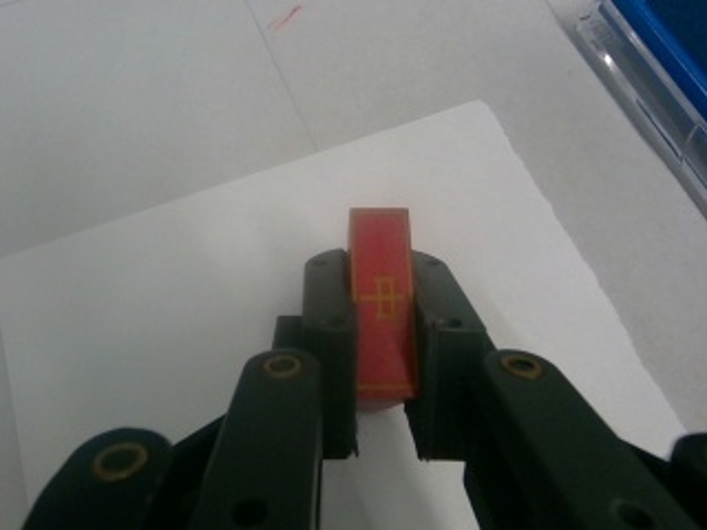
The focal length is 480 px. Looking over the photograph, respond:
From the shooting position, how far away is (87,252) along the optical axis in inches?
4.93

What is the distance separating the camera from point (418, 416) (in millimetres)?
81

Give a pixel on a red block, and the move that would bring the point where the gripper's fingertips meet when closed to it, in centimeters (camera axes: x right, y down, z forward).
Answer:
(383, 303), offset (0.2, 0.1, -2.5)

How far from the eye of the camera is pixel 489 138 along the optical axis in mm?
143

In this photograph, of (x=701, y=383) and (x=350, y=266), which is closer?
(x=350, y=266)

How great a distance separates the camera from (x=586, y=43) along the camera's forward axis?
15.5 cm

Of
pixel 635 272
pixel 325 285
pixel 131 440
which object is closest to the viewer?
pixel 131 440

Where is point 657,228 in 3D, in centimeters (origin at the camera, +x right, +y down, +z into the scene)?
(8.3, -1.0, 13.5)

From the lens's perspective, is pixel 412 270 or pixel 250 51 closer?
pixel 412 270

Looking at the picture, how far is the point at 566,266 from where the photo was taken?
0.427 ft

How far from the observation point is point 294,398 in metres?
0.064

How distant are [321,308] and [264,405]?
0.076 feet

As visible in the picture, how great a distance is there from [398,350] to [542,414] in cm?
2.8

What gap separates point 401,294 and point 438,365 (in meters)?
0.017

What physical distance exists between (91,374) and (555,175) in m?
0.135

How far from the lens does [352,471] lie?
0.111 m

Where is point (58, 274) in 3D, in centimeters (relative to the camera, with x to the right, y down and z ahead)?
(-7.8, 0.3, 12.3)

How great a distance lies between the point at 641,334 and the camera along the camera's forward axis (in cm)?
12.5
